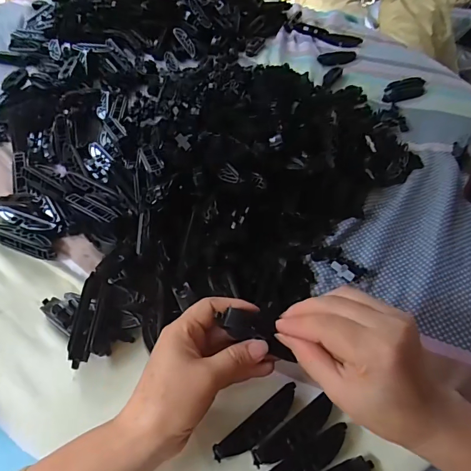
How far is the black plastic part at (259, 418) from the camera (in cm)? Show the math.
Edge pixels: (215, 460), (294, 392)
True size ≈ 8.0 cm
Apparent size = √((294 − 215)² + (460 − 392)²) = 104 px
Focal length ≈ 390 px
Distance from the camera = focal length × true size ÷ apparent size = 390 × 8.0 ÷ 104 = 30.0 cm
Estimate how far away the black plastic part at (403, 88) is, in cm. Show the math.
Edge pixels: (383, 95), (424, 85)
True size ≈ 7.1 cm
Apparent size = √((424 − 383)² + (95 − 85)²) = 42 px
Distance from the camera = focal length × true size ÷ apparent size = 390 × 7.1 ÷ 42 = 65.9 cm
